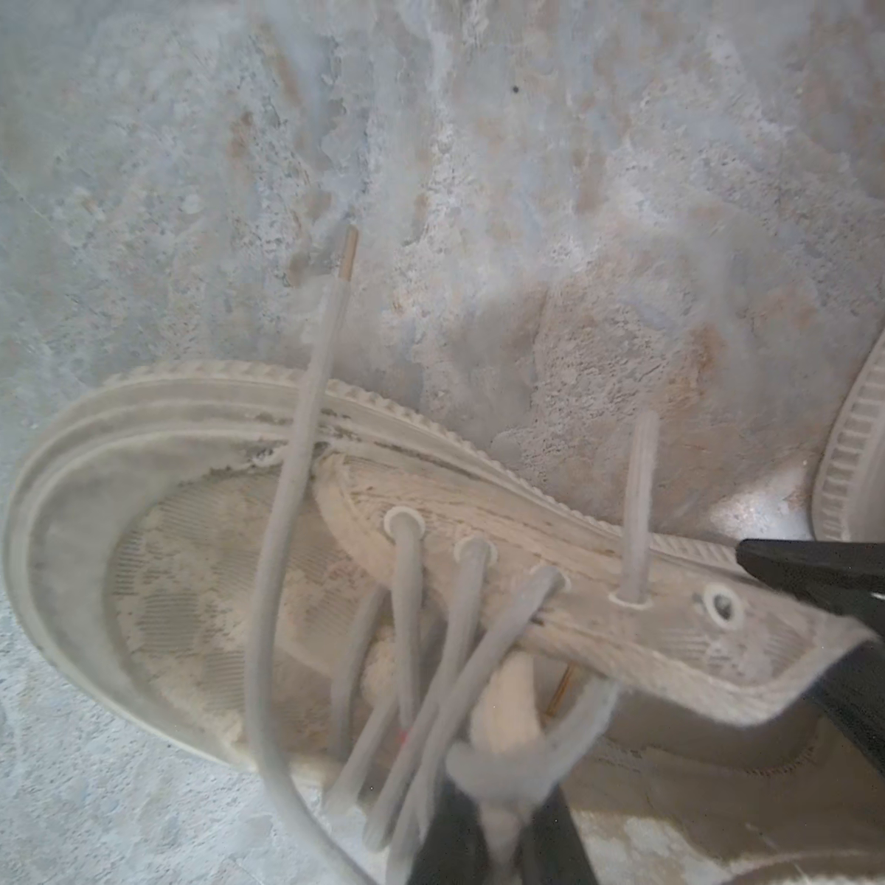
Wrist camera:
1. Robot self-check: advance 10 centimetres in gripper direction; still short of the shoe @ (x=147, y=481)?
No.
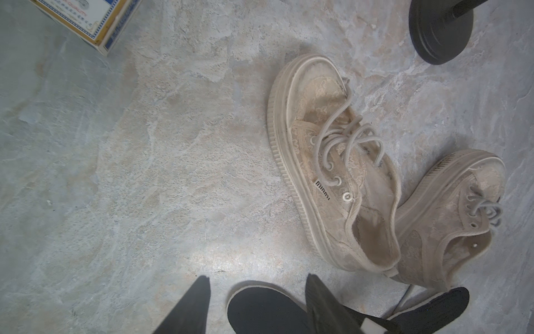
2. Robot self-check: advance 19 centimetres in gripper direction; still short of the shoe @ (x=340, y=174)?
No.
